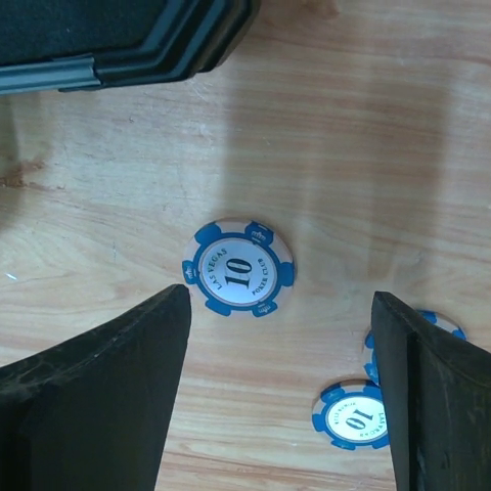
Query: gripper aperture needed for the blue-and-white striped poker chip at x=238, y=263? Tell me briefly.
Result: About 4 centimetres.
Query: What is the depth value of the blue-and-white striped poker chip at x=238, y=263? Tell me briefly.
Result: 16 centimetres from the camera.
